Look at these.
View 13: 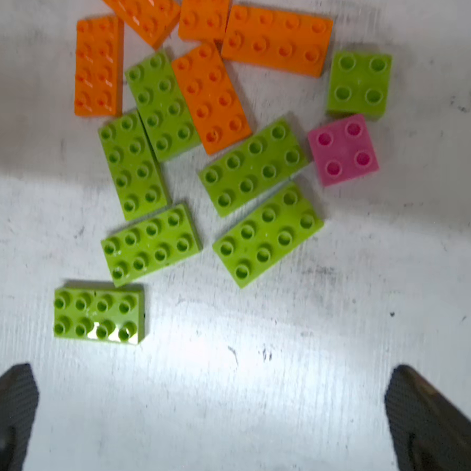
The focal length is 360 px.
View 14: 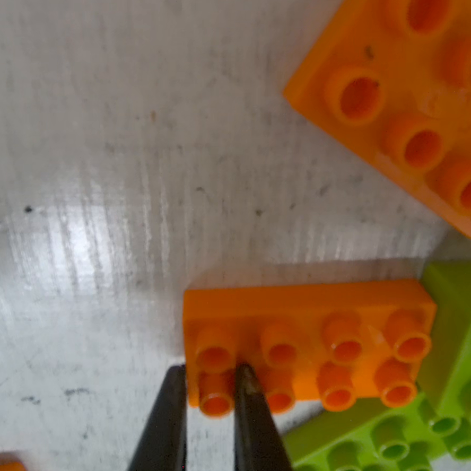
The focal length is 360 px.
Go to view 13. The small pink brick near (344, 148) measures 33 millimetres across.
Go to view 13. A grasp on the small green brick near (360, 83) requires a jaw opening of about 33 millimetres.
